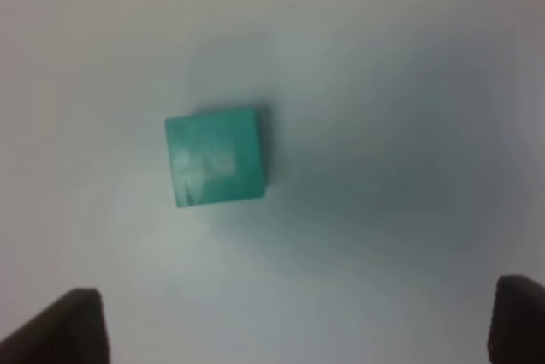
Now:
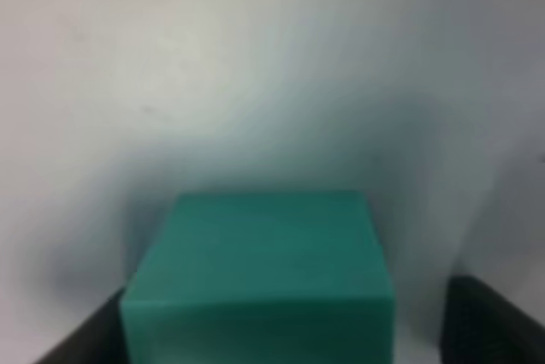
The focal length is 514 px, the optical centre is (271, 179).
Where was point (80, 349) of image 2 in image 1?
on the gripper
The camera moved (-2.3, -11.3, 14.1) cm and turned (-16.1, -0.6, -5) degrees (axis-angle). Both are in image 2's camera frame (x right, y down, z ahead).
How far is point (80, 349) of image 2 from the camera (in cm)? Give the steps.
In image 1: it moves with the camera, so can't triangulate
Depth ≈ 10.0 cm
